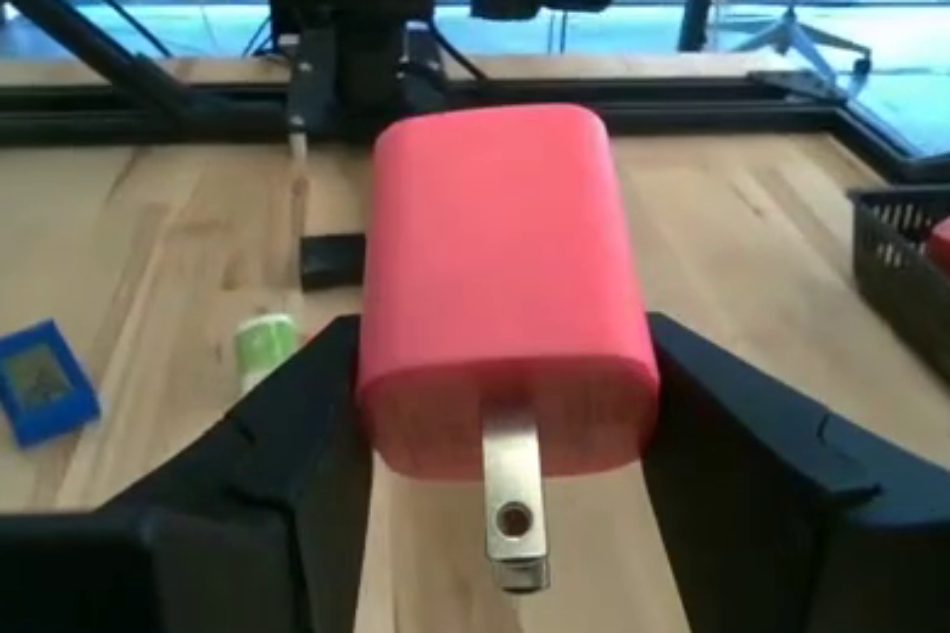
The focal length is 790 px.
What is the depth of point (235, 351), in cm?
35.1
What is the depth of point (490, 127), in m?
0.099
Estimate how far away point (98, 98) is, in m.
0.596
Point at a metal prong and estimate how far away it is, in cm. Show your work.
Pixel: (512, 468)
Endpoints: (505, 413), (521, 592)
Span in pixels = √((521 − 505)² + (592 − 413)²) = 180 px
Physical span ≈ 1.9 cm
Distance = focal length × physical span / span in pixels = 790 × 1.9 / 180 = 8.3 cm
